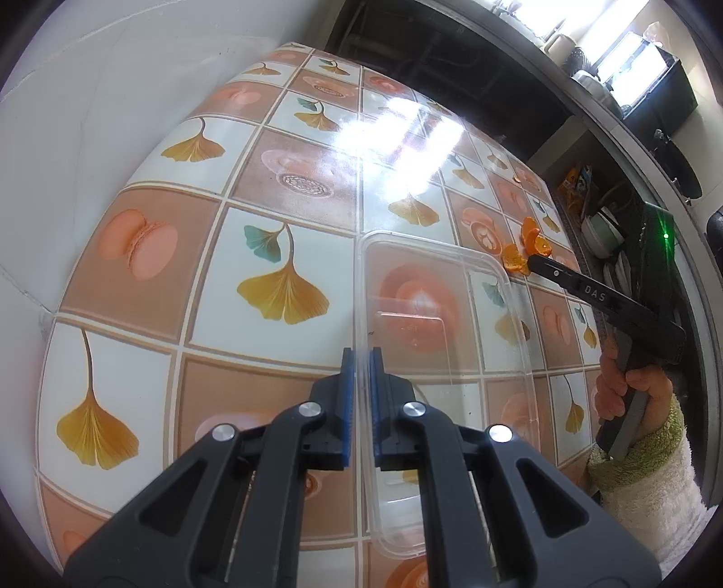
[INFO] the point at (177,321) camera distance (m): 0.120
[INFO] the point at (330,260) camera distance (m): 0.180
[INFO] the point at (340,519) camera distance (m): 0.110
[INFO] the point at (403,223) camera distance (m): 0.225
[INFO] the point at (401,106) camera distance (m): 0.351
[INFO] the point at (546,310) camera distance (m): 0.263
